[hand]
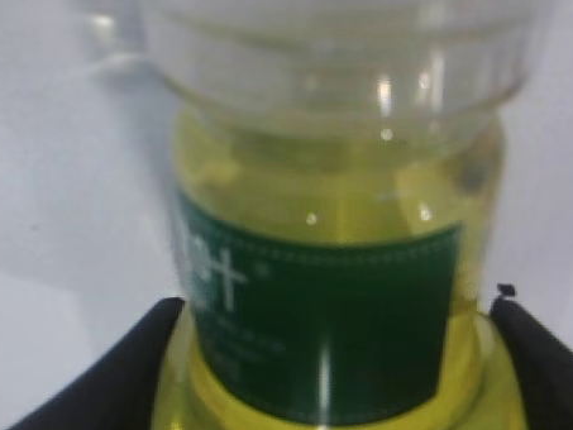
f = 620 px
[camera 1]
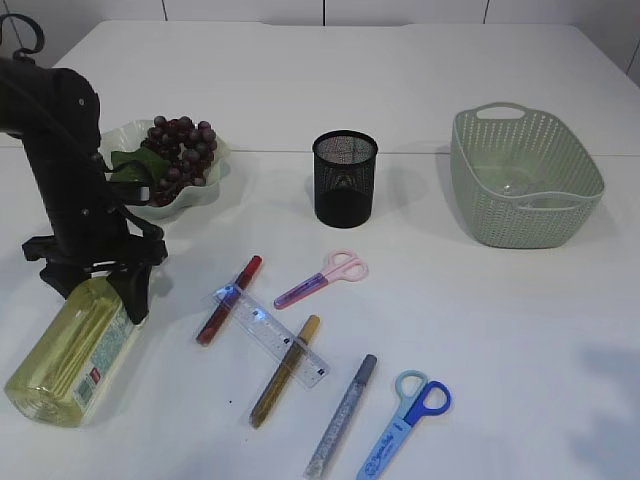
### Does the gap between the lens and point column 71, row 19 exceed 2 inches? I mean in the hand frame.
yes

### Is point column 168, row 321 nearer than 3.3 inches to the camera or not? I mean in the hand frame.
no

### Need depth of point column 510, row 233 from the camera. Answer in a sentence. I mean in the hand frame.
Its depth is about 5.0 inches.

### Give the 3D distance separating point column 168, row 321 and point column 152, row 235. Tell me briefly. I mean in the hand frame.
0.8 inches or so.

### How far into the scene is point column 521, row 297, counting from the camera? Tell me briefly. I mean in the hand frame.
Looks like 5.4 inches.

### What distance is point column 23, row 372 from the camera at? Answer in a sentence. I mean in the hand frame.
Its depth is about 5.6 inches.

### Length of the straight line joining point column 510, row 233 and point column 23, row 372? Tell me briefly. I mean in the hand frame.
Somewhere around 4.3 inches.

